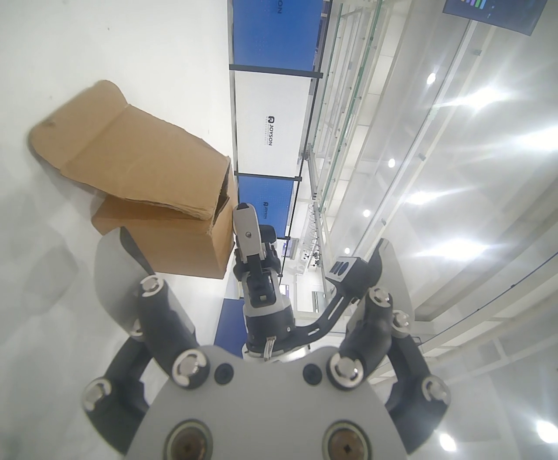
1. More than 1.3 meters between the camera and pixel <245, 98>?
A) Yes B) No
A
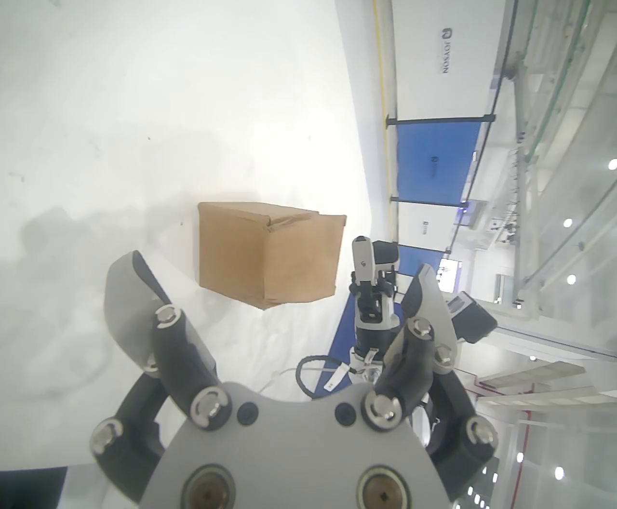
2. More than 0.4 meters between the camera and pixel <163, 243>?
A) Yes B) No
B
